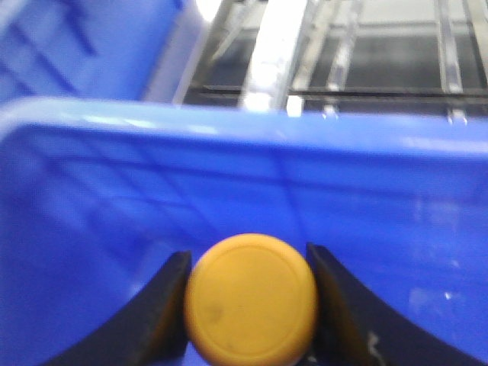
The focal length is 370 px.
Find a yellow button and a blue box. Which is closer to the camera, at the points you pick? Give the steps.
Yellow button: at (252, 295), depth: about 9.3 cm
Blue box: at (112, 186), depth: about 20.8 cm
Comparison: 9.3 < 20.8
Closer: yellow button
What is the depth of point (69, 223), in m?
0.214
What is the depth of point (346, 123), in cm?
12.3
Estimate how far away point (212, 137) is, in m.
0.135
